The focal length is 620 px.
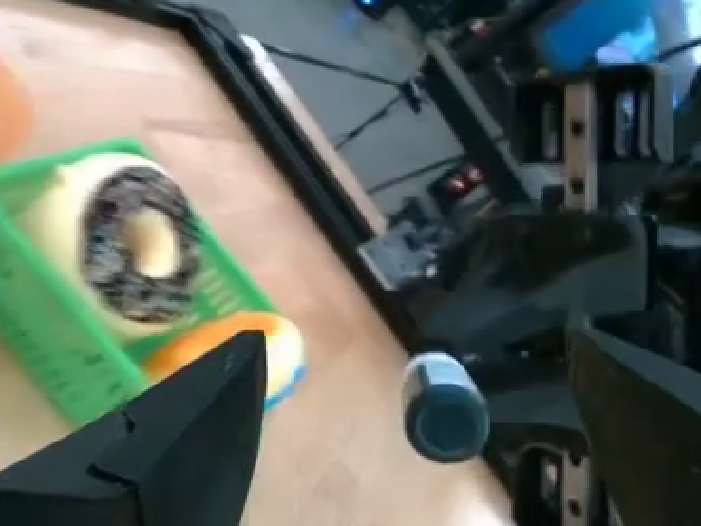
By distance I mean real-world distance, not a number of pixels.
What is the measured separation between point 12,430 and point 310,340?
241mm

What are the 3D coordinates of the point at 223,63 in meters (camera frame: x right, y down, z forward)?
(-0.125, -0.196, 0.600)

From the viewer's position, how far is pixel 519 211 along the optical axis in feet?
0.726

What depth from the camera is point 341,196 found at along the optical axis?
0.628 metres

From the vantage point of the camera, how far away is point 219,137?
54.2 cm

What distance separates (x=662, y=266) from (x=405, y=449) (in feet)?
1.027

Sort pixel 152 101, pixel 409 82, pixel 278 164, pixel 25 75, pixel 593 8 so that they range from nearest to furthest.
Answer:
pixel 25 75 → pixel 152 101 → pixel 278 164 → pixel 593 8 → pixel 409 82

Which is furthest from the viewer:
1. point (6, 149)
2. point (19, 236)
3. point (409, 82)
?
point (409, 82)

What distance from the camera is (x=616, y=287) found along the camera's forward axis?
201 millimetres

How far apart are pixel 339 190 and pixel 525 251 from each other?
1.413 feet

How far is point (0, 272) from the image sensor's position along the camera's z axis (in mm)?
248

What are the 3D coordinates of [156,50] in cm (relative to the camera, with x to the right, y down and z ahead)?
(-17.2, -18.9, 54.2)

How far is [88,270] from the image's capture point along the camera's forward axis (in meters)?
0.240

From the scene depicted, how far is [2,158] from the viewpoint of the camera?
0.264 m

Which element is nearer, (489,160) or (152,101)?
(152,101)

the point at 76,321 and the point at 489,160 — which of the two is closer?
the point at 76,321

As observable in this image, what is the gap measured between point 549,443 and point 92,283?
0.181 meters

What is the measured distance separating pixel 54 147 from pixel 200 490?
1.135ft

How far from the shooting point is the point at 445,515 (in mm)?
475

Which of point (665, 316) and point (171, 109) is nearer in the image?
point (665, 316)

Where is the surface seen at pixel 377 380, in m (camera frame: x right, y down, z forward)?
(0.022, 0.097, 0.513)

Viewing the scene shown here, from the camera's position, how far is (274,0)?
4.260 m

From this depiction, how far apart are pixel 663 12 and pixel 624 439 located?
1065mm
